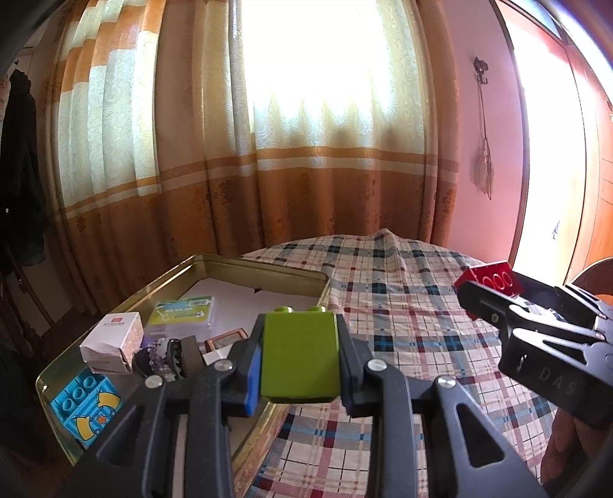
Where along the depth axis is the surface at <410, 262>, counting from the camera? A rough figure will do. 0.37 m
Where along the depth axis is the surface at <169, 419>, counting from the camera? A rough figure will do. 0.06 m
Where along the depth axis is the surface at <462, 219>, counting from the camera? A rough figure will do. 0.74 m
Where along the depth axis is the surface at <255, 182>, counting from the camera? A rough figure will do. 0.67 m
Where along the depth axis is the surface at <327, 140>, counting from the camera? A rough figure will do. 0.61 m
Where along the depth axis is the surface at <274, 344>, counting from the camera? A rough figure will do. 0.09 m
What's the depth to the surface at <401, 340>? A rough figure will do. 0.22 m
